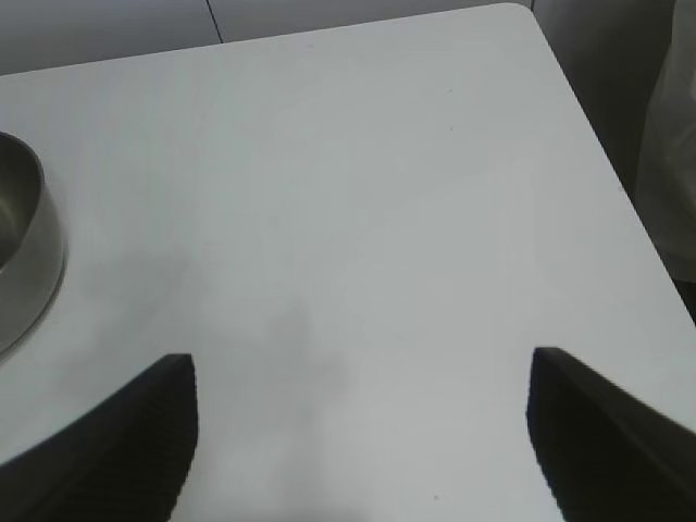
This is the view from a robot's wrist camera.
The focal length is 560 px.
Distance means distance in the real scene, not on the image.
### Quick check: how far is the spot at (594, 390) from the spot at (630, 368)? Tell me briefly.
Estimated: 259 mm.

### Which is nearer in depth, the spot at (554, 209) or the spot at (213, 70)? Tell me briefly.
Should be the spot at (554, 209).

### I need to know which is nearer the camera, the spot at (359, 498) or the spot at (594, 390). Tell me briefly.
I'd say the spot at (594, 390).

